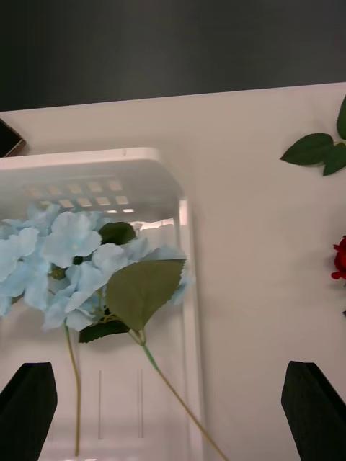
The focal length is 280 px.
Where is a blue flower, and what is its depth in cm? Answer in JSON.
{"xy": [68, 235], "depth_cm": 29.1}
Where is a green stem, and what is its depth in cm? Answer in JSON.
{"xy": [77, 377], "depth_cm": 34.5}
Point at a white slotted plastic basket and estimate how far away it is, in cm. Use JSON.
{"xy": [122, 405], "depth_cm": 33.5}
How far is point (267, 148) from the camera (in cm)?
42.1
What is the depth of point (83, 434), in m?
0.329
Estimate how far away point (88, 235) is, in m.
0.290
